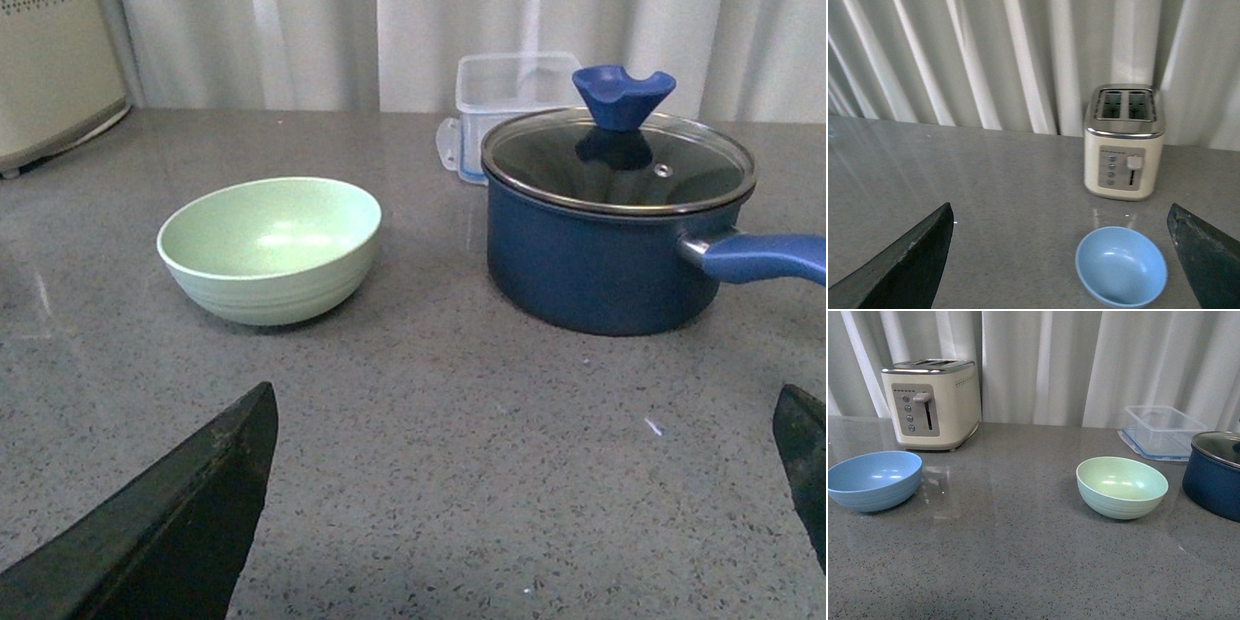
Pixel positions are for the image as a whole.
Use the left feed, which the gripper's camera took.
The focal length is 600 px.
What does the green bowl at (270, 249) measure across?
I'd say 4.9 inches.

